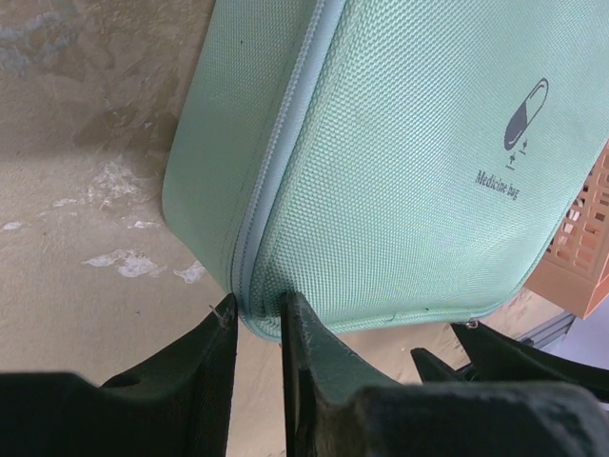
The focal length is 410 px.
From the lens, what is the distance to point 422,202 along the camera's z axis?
0.18 meters

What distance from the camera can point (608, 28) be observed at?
211mm

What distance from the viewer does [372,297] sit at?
7.28 inches

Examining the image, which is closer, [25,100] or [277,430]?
[25,100]

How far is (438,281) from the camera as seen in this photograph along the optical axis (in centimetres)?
21.4

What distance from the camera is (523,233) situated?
0.25 meters

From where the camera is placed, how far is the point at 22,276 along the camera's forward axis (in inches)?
7.09

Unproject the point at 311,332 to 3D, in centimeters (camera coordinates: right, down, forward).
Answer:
(0.2, 2.7, 10.5)

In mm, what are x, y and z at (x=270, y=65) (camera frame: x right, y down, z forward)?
(-11, -54, 135)

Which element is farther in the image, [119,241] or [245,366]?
[245,366]

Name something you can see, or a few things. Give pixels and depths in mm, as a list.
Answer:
- kit [411, 163]: 162 mm

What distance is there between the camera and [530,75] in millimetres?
186

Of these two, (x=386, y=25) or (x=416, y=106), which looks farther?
(x=416, y=106)

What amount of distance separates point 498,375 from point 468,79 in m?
0.23

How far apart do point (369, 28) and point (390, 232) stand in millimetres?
79

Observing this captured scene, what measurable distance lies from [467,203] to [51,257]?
0.20 meters

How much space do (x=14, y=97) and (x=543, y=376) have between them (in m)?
0.33

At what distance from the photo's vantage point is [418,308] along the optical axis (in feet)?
0.70
